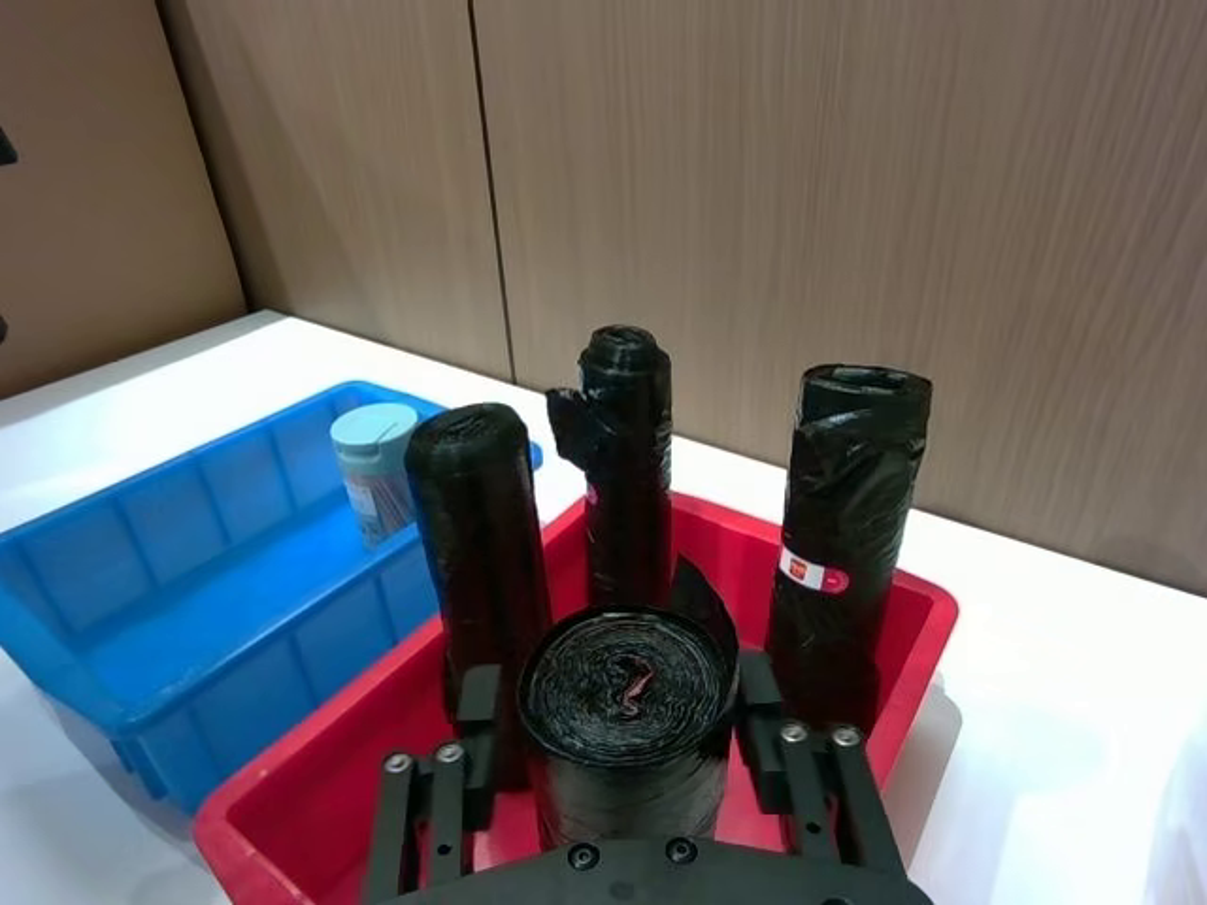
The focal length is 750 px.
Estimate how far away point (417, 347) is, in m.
0.71
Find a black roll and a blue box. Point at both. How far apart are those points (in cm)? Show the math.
Black roll: pixel (860, 415), depth ≈ 25.2 cm
Blue box: pixel (198, 602), depth ≈ 42.1 cm
Offset across the image ≈ 33.2 cm
Depth offset = 42.1 - 25.2 = 16.9 cm
Straight-line distance = √(offset across the image² + depth offset²) = √(33.2² + 16.9²) = 37.3 cm
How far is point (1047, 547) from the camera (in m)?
0.44
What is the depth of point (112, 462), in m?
0.57
